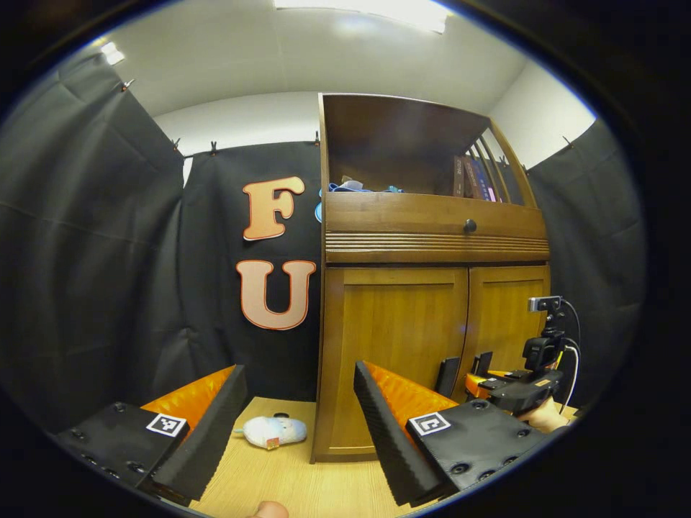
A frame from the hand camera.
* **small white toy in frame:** Yes
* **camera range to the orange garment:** Not in this picture
